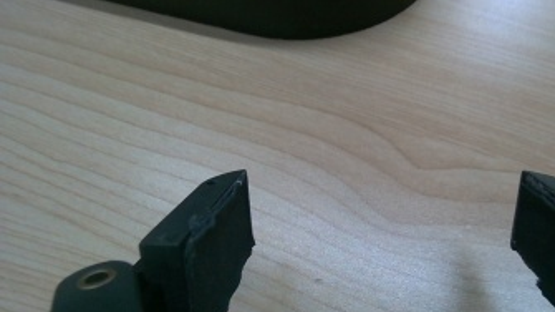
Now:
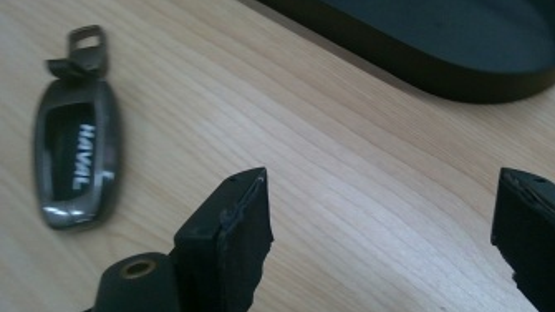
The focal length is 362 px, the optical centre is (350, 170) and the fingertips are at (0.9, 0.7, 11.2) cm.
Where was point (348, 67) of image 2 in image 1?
[173, 33]
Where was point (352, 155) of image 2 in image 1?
[181, 124]
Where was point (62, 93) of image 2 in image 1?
out of view
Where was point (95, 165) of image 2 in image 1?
out of view
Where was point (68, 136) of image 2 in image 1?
out of view
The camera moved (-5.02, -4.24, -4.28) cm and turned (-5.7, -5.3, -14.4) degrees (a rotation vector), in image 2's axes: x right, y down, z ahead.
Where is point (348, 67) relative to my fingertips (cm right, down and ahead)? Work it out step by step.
Same point in image 1: (173, 33)
Lens distortion: small
Corrected for the turn = (173, 33) rotated by (5.7, 5.3, 14.4) degrees = (249, -41)
Shift in y = -41 − 67 = -108 px
Pixels from centre = -41 − 170 = -211 px
Depth = (focal length × move down − pixels from centre × move ahead) ÷ shift = (362 × (-4.24) − (-211) × (-4.28)) ÷ (-108) = (-1534.88 − 903.08) ÷ (-108) = -2437.96 ÷ (-108) = 22.6 cm
Right of the camera = (x − centre x) × depth ÷ focal length = (348 − 350) × 22.6 ÷ 362 = -0.1 cm
Down from the camera = (y − centre y) × depth ÷ focal length = (67 − 170) × 22.6 ÷ 362 = -6.4 cm
From the fingertips = (right, down, depth) − fingertips = (-0.1, -6.4, 22.6) − (0.9, 0.7, 11.2) = (-1.0, -7.1, 11.4) cm
Between the fingers? no
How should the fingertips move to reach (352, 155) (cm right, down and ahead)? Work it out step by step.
Same point in image 1: (181, 124)
Lens distortion: small
Corrected for the turn = (181, 124) rotated by (5.7, 5.3, 14.4) degrees = (237, 53)
Shift in x = 237 − 352 = -115 px
Pixels from centre = 237 − 350 = -113 px
Depth = (focal length × move right − pixels from centre × move ahead) ÷ shift = (362 × (-5.02) − (-113) × (-4.28)) ÷ (-115) = (-1817.24 − 483.64) ÷ (-115) = -2300.88 ÷ (-115) = 20.0 cm
Right of the camera = (x − centre x) × depth ÷ focal length = (352 − 350) × 20.0 ÷ 362 = 0.1 cm
Down from the camera = (y − centre y) × depth ÷ focal length = (155 − 170) × 20.0 ÷ 362 = -0.8 cm
From the fingertips = (right, down, depth) − fingertips = (0.1, -0.8, 20.0) − (0.9, 0.7, 11.2) = (-0.8, -1.5, 8.8) cm
Between the fingers? no
